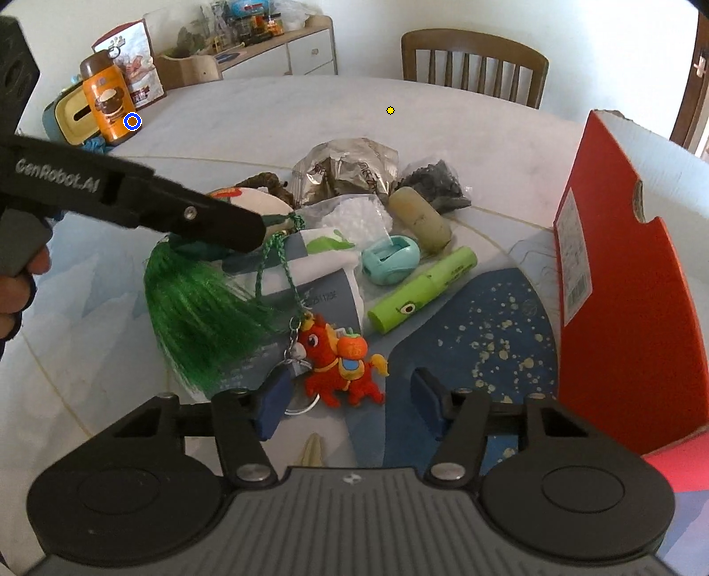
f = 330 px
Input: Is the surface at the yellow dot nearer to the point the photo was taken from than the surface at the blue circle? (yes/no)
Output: yes
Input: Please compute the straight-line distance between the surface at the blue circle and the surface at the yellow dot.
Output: ~47.0cm
